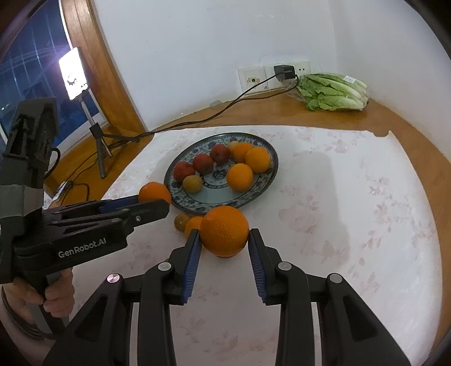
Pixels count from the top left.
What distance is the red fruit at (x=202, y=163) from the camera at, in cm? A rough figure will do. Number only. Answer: 25
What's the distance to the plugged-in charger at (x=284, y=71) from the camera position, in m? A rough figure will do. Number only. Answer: 0.39
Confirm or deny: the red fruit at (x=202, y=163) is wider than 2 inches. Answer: No
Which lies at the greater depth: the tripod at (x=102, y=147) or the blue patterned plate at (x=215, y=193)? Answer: tripod
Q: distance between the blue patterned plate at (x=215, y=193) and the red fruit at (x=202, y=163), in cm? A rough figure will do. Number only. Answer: 5
